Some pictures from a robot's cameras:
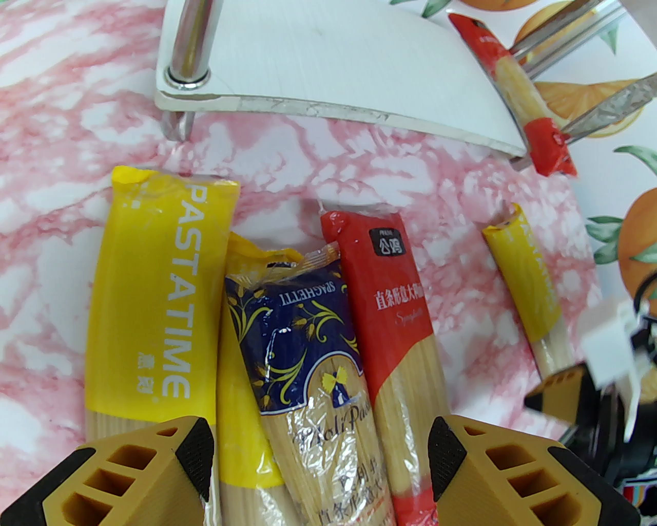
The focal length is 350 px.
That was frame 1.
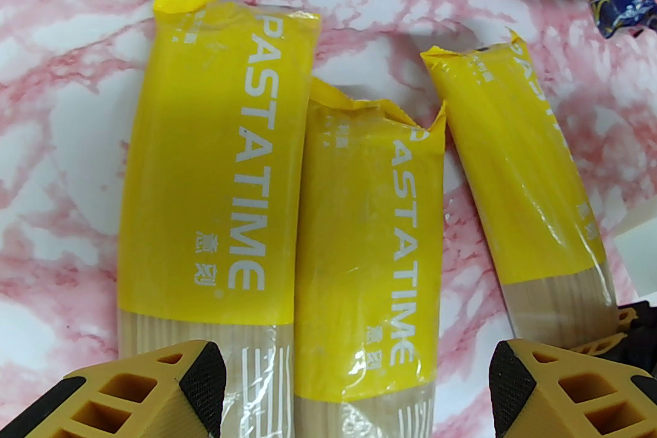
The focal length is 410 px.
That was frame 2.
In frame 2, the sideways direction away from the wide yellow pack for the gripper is left.
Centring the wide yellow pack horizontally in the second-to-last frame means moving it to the right.
